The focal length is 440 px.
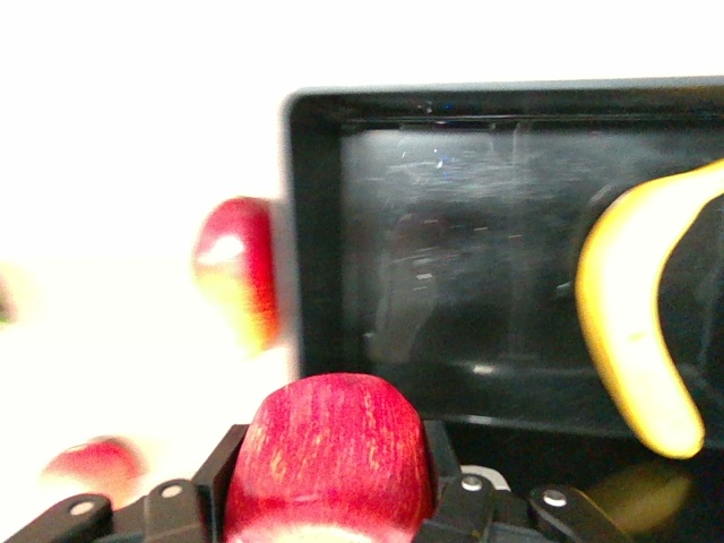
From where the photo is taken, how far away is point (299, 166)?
0.727ft

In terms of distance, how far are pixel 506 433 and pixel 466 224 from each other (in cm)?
15.9

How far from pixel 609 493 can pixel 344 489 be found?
0.238 metres

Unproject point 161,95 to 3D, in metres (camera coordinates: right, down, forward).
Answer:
(-0.143, -0.126, 0.304)

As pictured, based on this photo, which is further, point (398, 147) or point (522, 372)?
point (522, 372)

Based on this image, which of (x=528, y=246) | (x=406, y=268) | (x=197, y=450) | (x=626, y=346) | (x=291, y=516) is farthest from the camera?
(x=197, y=450)

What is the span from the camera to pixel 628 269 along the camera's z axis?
248 mm

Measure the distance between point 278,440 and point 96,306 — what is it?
0.313m

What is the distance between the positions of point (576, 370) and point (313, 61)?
0.904 ft

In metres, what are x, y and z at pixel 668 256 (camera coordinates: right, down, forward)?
(0.192, -0.013, 0.276)

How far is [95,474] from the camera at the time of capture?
37.0cm

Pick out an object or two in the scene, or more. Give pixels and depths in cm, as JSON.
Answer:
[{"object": "box wall", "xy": [311, 249], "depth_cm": 25.3}, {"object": "banana", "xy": [628, 329], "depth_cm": 25.7}, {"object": "red apple", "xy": [334, 441], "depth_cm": 12.7}]

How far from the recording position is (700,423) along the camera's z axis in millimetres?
303

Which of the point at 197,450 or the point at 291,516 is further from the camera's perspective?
the point at 197,450

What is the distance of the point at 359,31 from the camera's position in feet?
0.884

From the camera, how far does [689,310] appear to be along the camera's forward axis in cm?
28.4

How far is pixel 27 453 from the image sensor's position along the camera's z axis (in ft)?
1.441

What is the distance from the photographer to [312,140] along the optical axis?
0.235m
